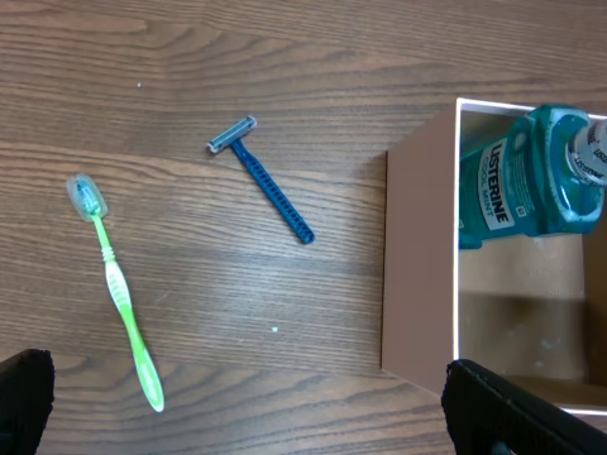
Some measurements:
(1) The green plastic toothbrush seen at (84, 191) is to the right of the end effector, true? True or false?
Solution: False.
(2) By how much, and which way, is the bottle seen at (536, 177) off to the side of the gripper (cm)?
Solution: 16.1 centimeters to the right, more or less.
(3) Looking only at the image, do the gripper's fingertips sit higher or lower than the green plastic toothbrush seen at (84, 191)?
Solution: In the image, the gripper's fingertips appear lower than the green plastic toothbrush seen at (84, 191).
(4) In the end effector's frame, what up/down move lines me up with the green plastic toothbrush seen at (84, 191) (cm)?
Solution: It's 3.7 centimeters down in the gripper's frame.
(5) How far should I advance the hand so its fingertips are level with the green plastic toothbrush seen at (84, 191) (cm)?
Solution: Roughly 21.5 centimeters.
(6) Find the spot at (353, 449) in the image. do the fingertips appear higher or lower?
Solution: In the image, the fingertips appear higher than the spot at (353, 449).
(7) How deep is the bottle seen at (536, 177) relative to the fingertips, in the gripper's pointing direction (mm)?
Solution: 144 millimeters ahead.
